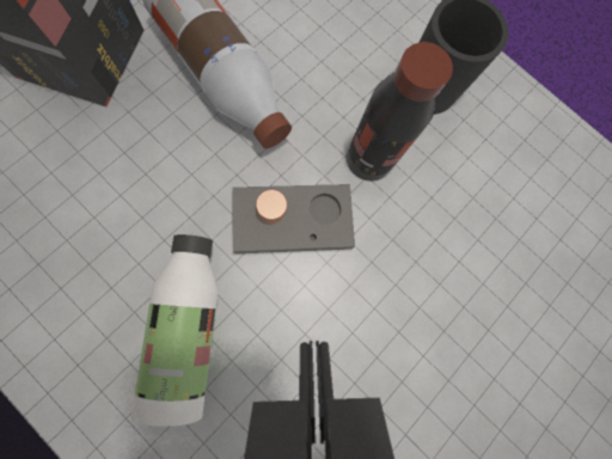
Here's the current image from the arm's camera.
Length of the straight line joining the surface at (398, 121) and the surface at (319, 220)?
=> 11.2 centimeters.
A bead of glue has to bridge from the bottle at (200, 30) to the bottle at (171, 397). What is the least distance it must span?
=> 8.7 centimeters.
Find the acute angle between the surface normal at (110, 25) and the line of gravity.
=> 90°.
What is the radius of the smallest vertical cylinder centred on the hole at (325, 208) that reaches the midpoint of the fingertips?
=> 10.1 centimeters.
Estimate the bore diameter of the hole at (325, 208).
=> 2.7 centimeters.
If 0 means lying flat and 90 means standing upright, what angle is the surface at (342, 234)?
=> 0°.
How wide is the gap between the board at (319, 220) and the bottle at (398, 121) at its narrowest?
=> 1.5 centimeters.
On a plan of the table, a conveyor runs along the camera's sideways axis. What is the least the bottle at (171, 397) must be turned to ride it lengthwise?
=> 86°.
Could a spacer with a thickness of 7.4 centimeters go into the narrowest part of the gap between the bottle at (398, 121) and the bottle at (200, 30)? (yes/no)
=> No.
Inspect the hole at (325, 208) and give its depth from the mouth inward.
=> 0.8 centimeters.
